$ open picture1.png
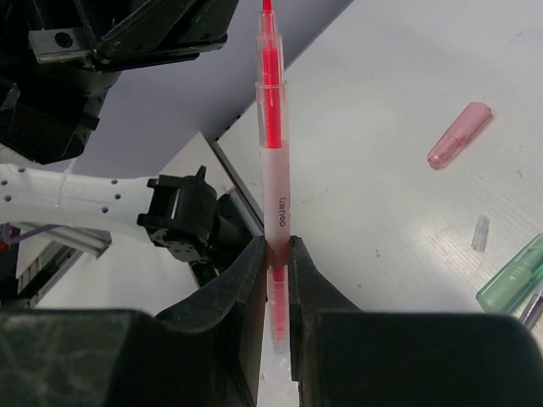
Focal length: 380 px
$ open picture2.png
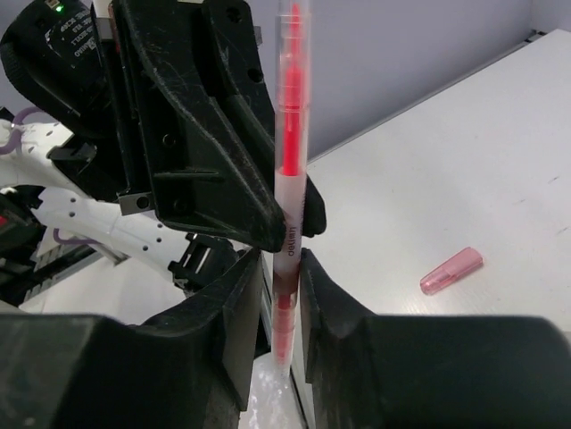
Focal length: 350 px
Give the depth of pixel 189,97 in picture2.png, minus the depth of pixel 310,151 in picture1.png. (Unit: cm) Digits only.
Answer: -40.1
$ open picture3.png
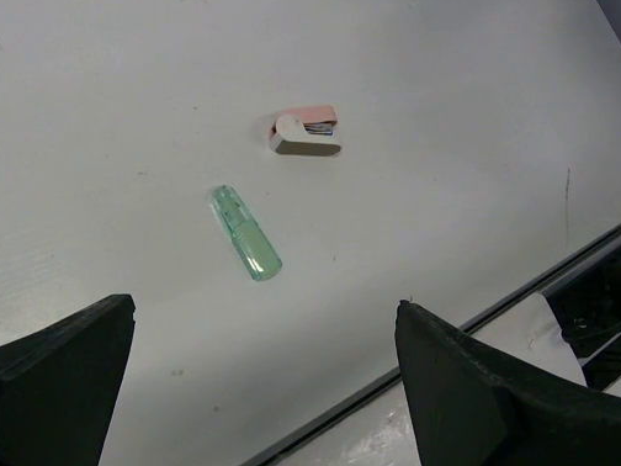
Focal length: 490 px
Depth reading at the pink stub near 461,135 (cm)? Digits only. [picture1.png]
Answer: 39.1
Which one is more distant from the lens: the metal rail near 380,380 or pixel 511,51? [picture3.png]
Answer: pixel 511,51
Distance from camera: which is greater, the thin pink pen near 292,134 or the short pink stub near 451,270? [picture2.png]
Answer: short pink stub
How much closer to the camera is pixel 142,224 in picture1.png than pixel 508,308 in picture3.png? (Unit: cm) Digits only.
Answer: 7.9
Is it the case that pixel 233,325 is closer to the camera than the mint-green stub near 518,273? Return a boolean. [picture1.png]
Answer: true
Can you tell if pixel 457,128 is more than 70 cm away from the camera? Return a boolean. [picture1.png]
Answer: false
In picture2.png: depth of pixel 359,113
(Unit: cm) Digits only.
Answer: 74.1
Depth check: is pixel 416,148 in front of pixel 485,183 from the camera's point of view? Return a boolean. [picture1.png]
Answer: false
